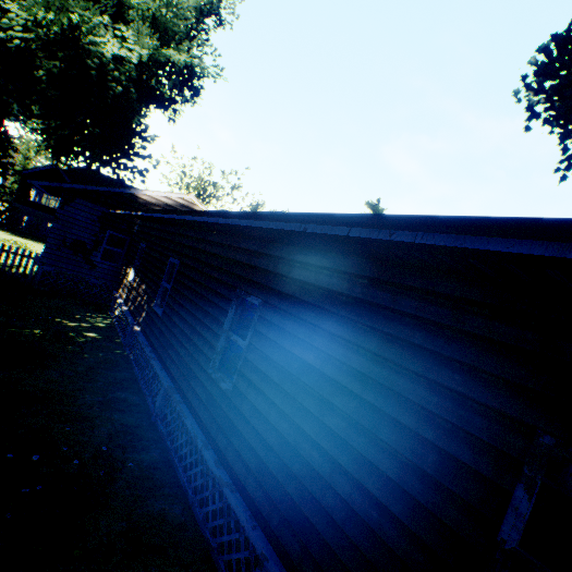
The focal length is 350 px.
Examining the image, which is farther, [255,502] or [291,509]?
[255,502]

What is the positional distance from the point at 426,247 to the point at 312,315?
103 inches

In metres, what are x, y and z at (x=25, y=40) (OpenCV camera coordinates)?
(-18.86, -17.76, 27.58)

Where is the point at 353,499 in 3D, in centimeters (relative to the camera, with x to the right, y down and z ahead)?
(63, 200, 313)

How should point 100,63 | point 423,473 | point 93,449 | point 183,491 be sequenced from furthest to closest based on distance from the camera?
point 100,63, point 93,449, point 183,491, point 423,473

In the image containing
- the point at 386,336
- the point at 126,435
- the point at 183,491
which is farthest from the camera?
the point at 126,435

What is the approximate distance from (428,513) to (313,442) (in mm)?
1449

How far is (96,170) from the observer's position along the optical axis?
3283cm

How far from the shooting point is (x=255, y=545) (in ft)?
12.7

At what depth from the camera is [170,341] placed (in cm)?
853

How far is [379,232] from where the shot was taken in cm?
213

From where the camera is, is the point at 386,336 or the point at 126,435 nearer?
the point at 386,336

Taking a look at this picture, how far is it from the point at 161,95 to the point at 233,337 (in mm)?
33764

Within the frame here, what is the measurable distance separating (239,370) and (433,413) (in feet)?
11.1

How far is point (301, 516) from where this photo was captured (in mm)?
3588

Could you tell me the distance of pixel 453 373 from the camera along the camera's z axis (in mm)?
2716

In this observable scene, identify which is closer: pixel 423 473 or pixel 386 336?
pixel 423 473

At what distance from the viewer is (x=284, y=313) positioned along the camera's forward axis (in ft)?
16.2

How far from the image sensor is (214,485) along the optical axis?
6371 mm

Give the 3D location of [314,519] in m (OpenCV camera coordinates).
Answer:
(0.29, 2.38, 3.44)

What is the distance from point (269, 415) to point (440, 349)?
100 inches

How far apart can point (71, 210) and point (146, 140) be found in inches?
648

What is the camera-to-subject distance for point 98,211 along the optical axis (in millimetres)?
17317
